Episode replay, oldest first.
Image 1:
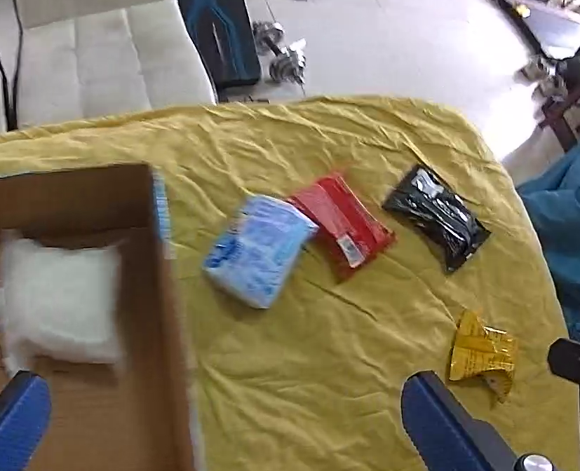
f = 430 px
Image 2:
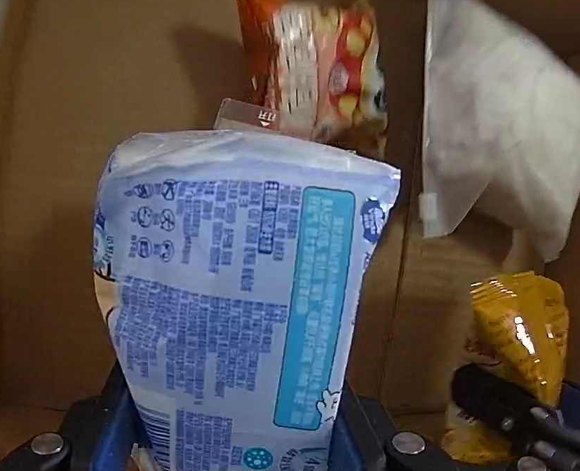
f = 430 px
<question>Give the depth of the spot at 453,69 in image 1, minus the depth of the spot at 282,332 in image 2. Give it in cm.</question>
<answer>160.5 cm</answer>
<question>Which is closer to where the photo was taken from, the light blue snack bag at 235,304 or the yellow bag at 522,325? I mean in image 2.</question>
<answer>The light blue snack bag</answer>
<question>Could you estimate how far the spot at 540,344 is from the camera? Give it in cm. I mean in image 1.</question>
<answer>43.9 cm</answer>
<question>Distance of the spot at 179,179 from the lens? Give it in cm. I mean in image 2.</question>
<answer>8.2 cm</answer>
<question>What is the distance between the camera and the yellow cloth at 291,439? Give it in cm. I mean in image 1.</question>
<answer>34.9 cm</answer>
